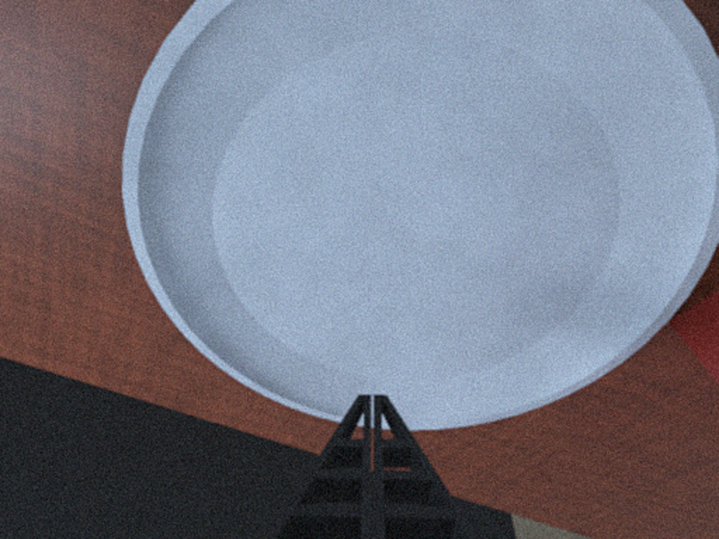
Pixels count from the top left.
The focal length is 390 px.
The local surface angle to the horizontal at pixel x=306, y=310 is 0°.
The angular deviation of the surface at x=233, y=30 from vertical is 58°.
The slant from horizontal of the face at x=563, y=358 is 24°.
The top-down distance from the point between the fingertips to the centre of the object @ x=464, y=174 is 2.3 centimetres.
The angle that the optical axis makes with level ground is 53°.
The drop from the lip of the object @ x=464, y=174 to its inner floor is 1.0 centimetres.
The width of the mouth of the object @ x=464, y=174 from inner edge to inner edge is 18.0 centimetres.
